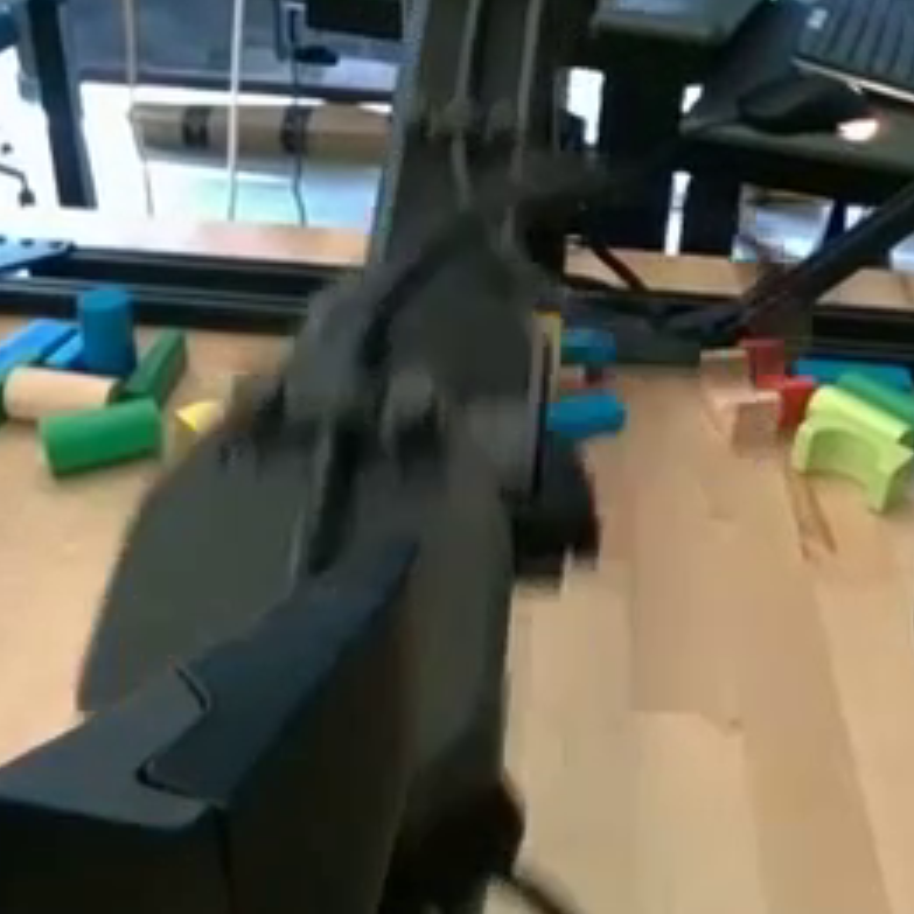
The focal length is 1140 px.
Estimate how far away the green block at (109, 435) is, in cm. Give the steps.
True size ≈ 5.8 cm
Opposite edges: (47, 449), (160, 424)
Size in pixels = √((160 - 47)² + (449 - 424)²) = 116 px
Distance from the camera = focal length · true size / size in pixels = 1140 · 5.8 / 116 = 57.0 cm
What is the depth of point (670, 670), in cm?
51.1
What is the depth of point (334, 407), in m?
0.18
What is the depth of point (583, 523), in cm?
25.2
